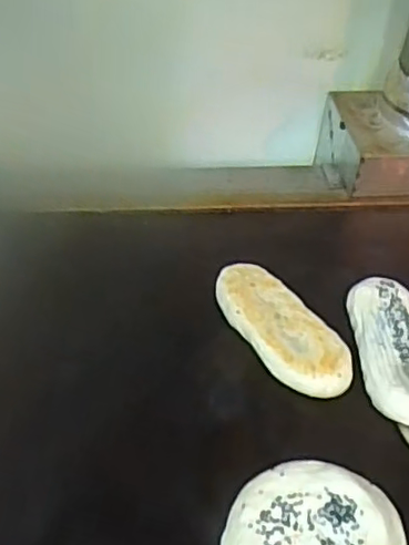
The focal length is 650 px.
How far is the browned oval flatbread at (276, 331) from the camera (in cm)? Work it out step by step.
Edge pixels: (219, 272), (345, 391)
Real size ≈ 15.1 cm
Apparent size = sqrt((345 - 219)^2 + (391 - 272)^2) = 173 px
Distance from the camera = focal length * real size / apparent size = 650 * 15.1 / 173 = 56.7 cm
